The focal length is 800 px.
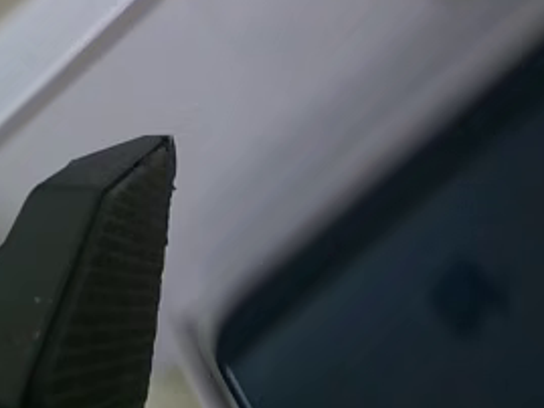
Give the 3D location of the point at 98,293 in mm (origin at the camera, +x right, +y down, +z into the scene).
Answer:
(-15, 8, 72)

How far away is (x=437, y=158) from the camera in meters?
0.182

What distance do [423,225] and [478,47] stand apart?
1.76 inches

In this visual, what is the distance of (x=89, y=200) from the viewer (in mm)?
79

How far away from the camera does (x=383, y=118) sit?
19.1 centimetres

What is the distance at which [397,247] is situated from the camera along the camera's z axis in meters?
0.180

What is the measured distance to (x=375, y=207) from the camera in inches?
7.32

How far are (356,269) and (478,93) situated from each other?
1.94 inches

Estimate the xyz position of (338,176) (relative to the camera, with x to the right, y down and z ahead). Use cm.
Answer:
(1.6, -0.7, 19.3)

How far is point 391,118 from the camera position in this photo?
190 mm

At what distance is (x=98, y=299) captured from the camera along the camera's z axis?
7.2cm

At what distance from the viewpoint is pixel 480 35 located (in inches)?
7.29

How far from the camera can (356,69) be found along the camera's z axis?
0.198 m

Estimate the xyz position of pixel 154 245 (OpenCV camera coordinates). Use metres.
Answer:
(-0.013, 0.005, 0.094)
